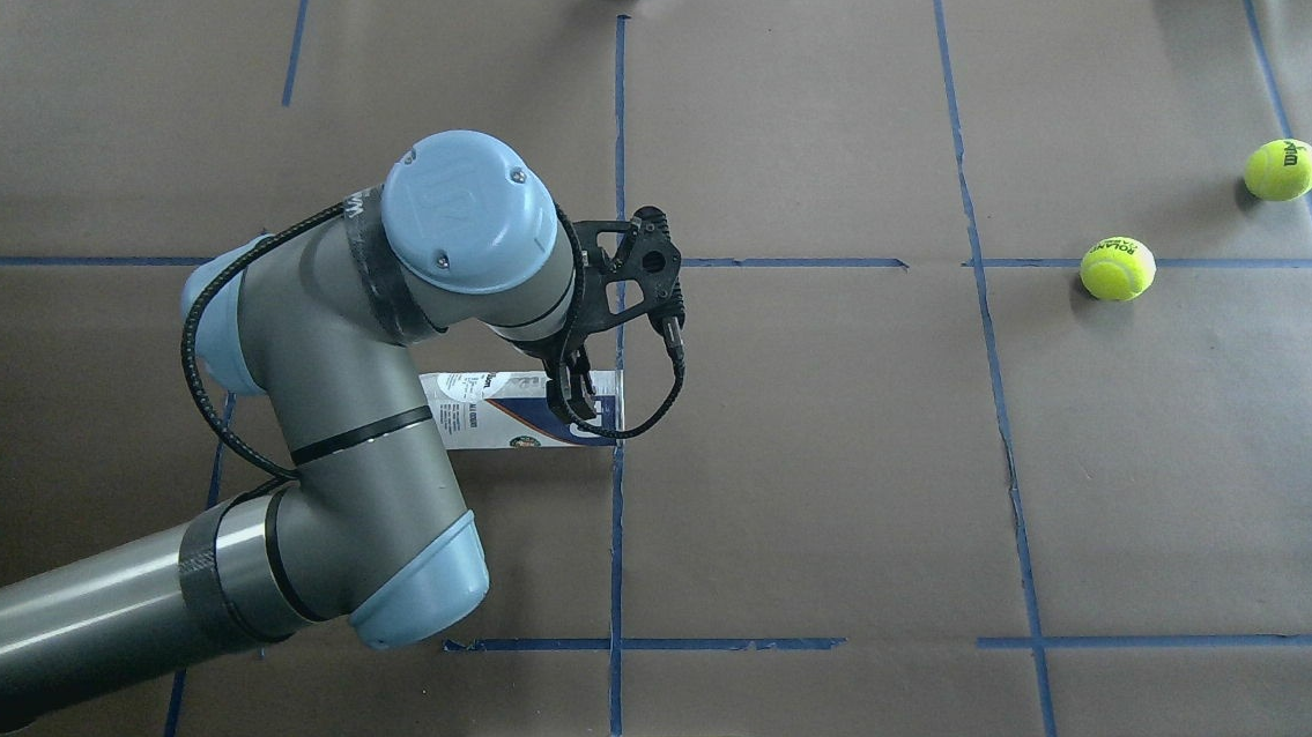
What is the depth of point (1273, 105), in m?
0.978
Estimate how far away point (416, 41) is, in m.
1.004
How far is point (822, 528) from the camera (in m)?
0.794
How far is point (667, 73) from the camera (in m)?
0.986
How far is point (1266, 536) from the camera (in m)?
0.794
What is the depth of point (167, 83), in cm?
97.7
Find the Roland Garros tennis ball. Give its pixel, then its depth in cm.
(1113, 268), 83.7 cm
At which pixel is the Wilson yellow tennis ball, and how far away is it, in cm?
(1279, 169), 89.0 cm
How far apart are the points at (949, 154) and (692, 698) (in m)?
0.668
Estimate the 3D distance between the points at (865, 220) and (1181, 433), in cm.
39.2
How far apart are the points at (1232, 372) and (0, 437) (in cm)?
127.8
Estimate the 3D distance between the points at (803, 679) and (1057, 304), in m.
0.490
